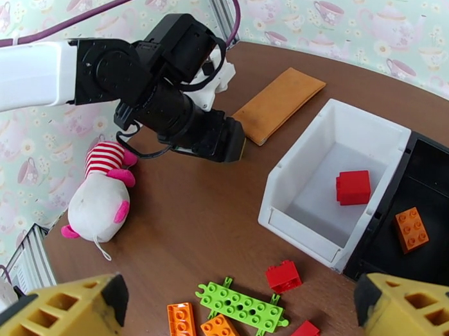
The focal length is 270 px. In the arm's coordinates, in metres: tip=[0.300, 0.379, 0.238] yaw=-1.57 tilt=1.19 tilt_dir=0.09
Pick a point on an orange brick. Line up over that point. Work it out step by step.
Orange brick: pixel (413, 236)
Going straight down, the gripper lands at: (296, 328)
Gap right in the picture ≈ 0.150 m
Gap up in the picture ≈ 0.079 m
Picture right, in the arm's axes = (cos(yaw), sin(yaw)) = (cos(-1.57), sin(-1.57)) = (0.001, -1.000)
Picture up, in the arm's axes = (-sin(yaw), cos(yaw)) = (1.000, 0.001)
Move = gap right × picture right + gap up × picture up = 0.150 × (0.001, -1.000) + 0.079 × (1.000, 0.001) = (0.079, -0.150) m
Goal = tip + move = (0.300, 0.379) + (0.079, -0.150) = (0.379, 0.229) m
Distance to move = √(0.079² + (-0.150)²) = 0.170 m
Lined up before moving (within 0.02 m)? 0.170 ≥ 0.02, so no
